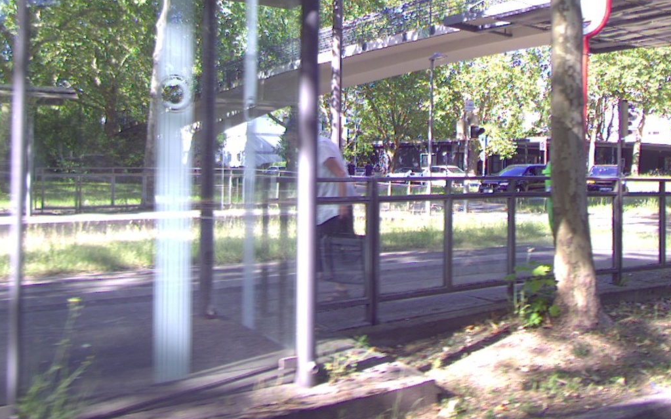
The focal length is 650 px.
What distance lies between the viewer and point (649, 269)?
6871 millimetres

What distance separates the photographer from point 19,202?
2.65 m

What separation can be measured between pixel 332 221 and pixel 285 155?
2106 mm

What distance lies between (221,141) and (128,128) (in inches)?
287

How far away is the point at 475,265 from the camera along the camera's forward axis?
258 inches

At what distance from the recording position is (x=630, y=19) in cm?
1723

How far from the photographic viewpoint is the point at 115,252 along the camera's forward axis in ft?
28.8

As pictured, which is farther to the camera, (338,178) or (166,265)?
(166,265)

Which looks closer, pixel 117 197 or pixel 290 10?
pixel 290 10

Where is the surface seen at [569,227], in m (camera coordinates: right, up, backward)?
(1.76, -0.13, -4.96)

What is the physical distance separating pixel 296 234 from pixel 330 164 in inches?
75.2

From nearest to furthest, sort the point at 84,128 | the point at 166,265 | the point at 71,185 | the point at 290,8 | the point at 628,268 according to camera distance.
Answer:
the point at 290,8 → the point at 628,268 → the point at 166,265 → the point at 71,185 → the point at 84,128

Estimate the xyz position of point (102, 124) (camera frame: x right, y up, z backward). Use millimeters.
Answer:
(-13677, 4777, -37291)

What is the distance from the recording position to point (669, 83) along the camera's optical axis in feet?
170

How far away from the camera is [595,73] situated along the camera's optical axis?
5149 cm

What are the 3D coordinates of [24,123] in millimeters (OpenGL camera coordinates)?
(-1255, 332, -2550)

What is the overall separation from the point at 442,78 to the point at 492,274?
183 ft

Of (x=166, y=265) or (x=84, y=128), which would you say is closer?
(x=166, y=265)

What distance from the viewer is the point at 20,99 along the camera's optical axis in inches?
100.0

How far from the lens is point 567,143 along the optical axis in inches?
194

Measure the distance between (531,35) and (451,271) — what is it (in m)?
15.8

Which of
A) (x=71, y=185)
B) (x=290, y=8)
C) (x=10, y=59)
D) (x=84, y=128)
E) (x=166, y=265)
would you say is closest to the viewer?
(x=10, y=59)

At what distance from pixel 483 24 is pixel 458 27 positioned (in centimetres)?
185
